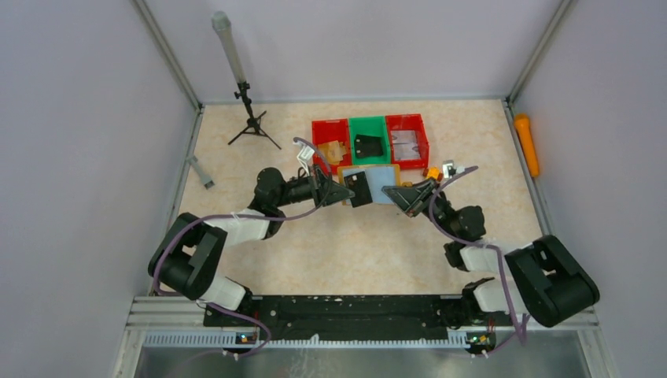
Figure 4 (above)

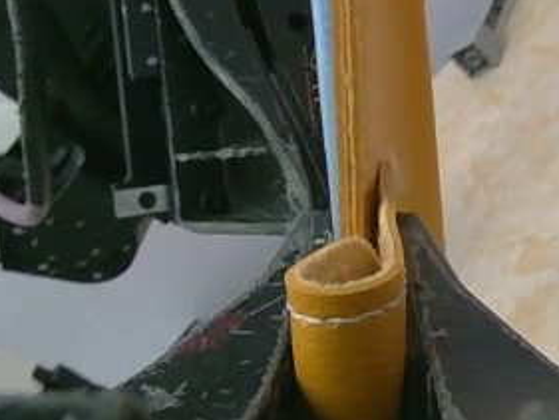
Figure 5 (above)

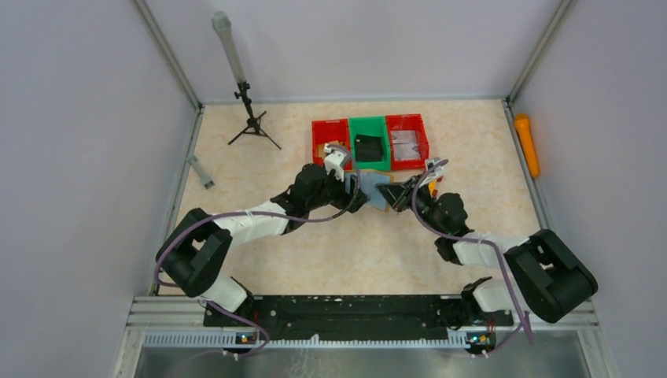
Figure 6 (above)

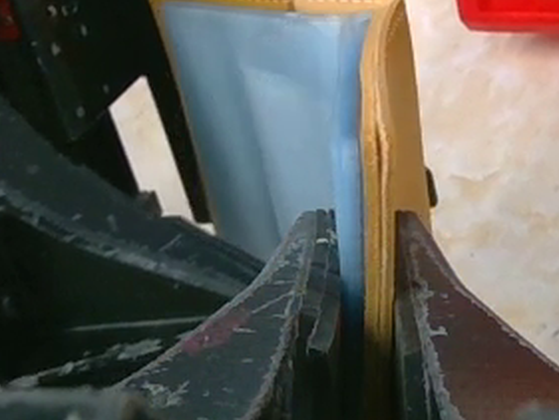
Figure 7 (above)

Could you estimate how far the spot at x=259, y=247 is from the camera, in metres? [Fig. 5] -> 0.868m.
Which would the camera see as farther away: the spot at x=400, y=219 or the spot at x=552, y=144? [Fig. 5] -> The spot at x=552, y=144.
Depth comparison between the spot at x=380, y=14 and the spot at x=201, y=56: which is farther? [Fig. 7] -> The spot at x=201, y=56.
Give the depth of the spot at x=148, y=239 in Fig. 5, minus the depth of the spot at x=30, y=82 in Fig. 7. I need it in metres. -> 0.630m.
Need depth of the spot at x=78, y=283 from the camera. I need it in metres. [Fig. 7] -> 0.182m.
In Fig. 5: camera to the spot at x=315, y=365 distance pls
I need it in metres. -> 0.085m.
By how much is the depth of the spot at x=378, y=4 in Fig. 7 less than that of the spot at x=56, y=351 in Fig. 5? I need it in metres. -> 0.719m.
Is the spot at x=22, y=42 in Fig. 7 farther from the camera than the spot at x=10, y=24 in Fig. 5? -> Nope.
